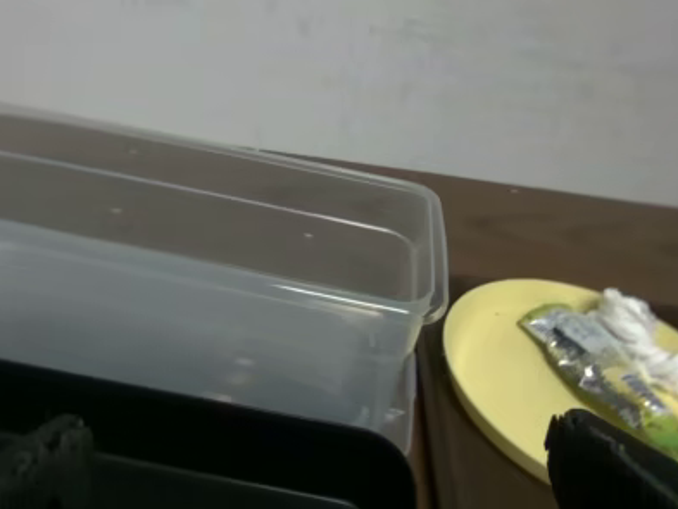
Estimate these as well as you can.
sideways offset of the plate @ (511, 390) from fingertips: 5 in right
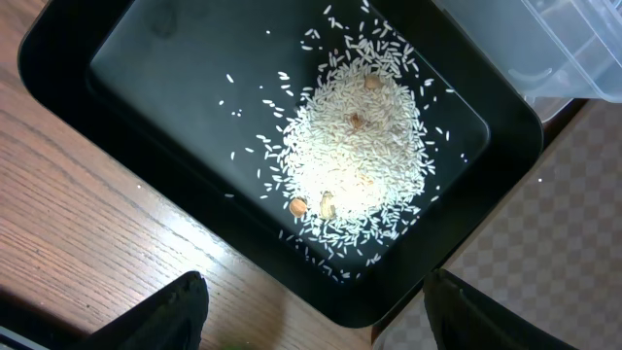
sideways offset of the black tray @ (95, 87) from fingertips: 6 in left
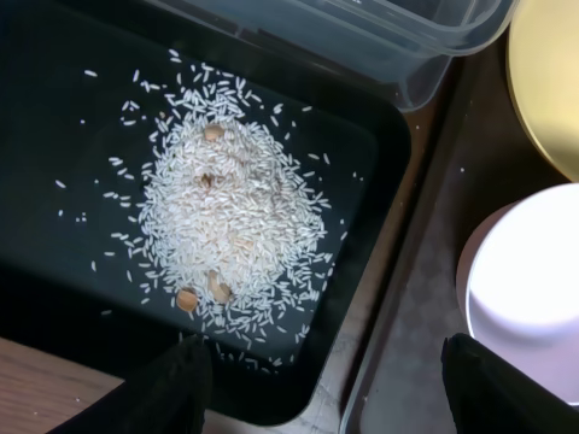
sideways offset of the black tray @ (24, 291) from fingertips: 7 in left
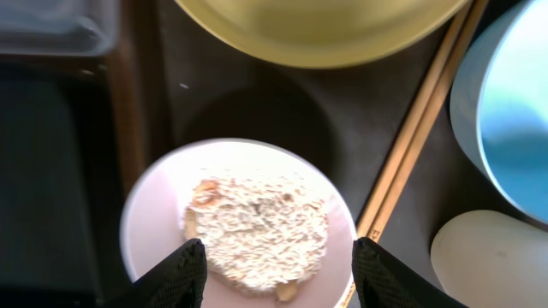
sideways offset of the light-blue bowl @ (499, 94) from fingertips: 5 in right
